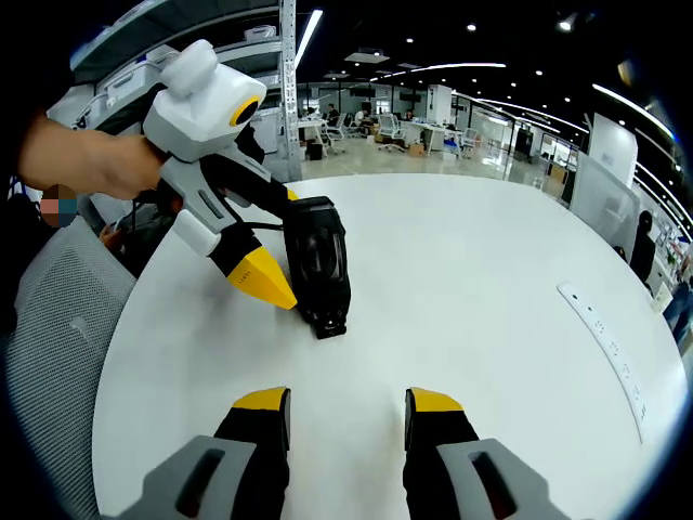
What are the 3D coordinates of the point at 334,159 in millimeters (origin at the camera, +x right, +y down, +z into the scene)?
(-249, -2006, 3567)

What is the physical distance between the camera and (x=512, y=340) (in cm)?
16.8

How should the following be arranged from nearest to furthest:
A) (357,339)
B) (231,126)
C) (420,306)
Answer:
1. (231,126)
2. (357,339)
3. (420,306)

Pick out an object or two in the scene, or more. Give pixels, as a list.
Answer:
- grey mesh chair (54, 325)

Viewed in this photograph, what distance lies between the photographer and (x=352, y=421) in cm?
12.8

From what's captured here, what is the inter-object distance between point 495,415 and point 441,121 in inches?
242.41

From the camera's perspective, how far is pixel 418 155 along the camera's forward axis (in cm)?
388.6

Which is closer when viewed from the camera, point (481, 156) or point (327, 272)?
point (327, 272)

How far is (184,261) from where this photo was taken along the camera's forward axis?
0.26 meters

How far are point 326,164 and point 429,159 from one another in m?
1.92

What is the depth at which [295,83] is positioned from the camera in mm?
637

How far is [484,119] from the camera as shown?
4.04 meters

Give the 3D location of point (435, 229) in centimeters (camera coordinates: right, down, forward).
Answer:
(12.6, -6.9, 31.1)

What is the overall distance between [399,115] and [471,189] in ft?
19.20

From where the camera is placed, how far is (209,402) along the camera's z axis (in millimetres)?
128

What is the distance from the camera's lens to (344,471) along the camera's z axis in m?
0.10

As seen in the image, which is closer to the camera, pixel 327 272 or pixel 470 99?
pixel 327 272

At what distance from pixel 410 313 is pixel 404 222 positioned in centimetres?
16.9
